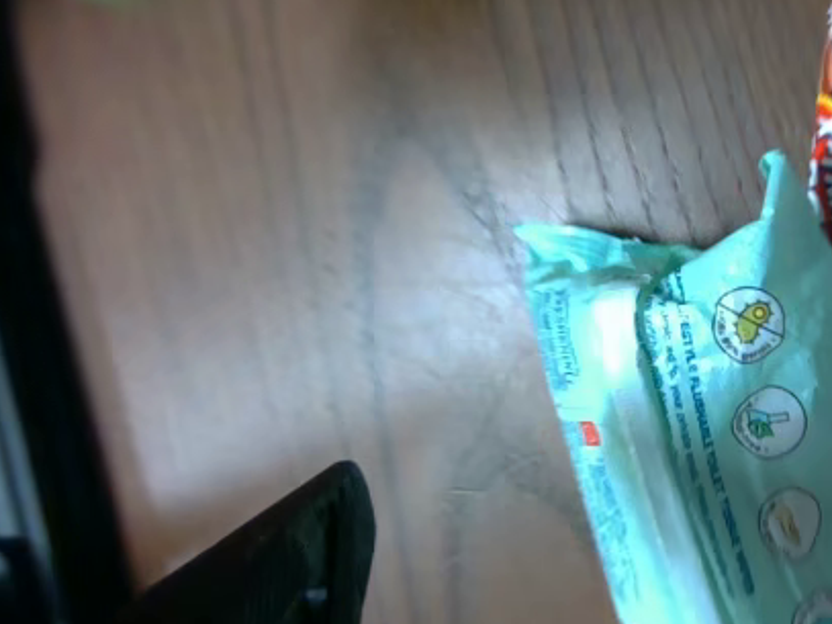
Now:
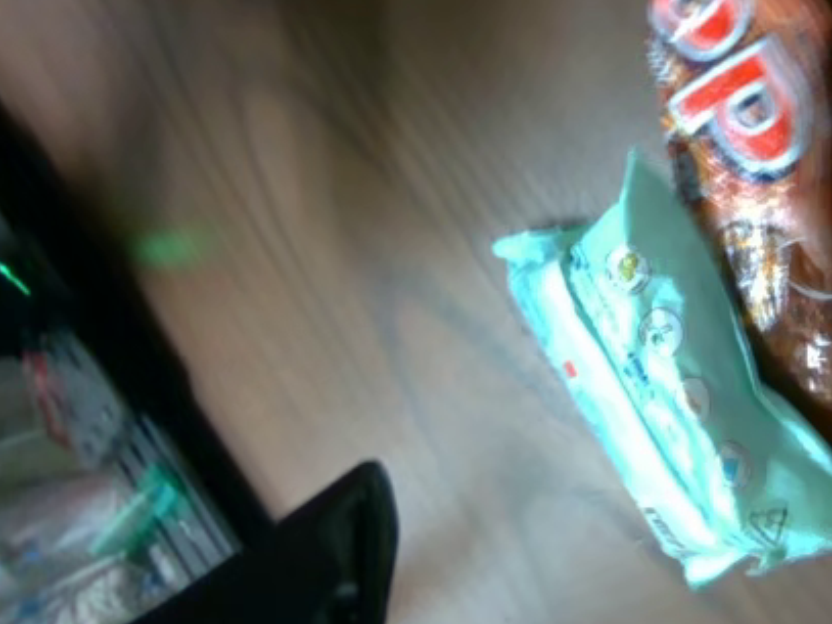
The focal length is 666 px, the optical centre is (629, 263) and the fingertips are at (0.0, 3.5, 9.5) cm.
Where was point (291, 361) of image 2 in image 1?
[205, 185]
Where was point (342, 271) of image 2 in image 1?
[339, 92]
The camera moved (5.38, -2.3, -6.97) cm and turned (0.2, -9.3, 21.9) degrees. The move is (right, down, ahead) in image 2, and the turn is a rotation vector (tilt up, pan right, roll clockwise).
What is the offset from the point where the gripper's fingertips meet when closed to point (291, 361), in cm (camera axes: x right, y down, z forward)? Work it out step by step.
In image 1: (205, 185)
Lens distortion: small
With the camera's turn undone = (205, 185) rotated by (-0.2, 9.3, -21.9) degrees = (344, 324)
Parallax in x = 344 - 291 = 53 px
Pixels from centre = 344 - 629 = -285 px
Depth = (focal length * move right - pixels from centre * move ahead) / parallax = (666 * 5.38 - (-285) * (-6.97)) / 53 = (3583.08 - 1986.45) / 53 = 1596.63 / 53 = 30.1 cm
Right of the camera ~ -15.5 cm
Down from the camera ~ 4.4 cm
From the fingertips = (right, down, depth) - fingertips = (-15.5, 4.4, 30.1) - (0.0, 3.5, 9.5) = (-15.5, 0.9, 20.6) cm
Between the fingers? no
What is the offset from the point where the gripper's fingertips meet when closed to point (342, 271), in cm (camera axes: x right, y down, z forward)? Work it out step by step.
In image 1: (339, 92)
Lens distortion: small
With the camera's turn undone = (339, 92) rotated by (-0.2, 9.3, -21.9) degrees = (419, 198)
Parallax in x = 419 - 342 = 77 px
Pixels from centre = 419 - 629 = -210 px
Depth = (focal length * move right - pixels from centre * move ahead) / parallax = (666 * 5.38 - (-210) * (-6.97)) / 77 = (3583.08 - 1463.7) / 77 = 2119.38 / 77 = 27.5 cm
Right of the camera ~ -12.0 cm
Down from the camera ~ 0.3 cm
From the fingertips = (right, down, depth) - fingertips = (-12.0, 0.3, 27.5) - (0.0, 3.5, 9.5) = (-12.0, -3.2, 18.0) cm
Between the fingers? no
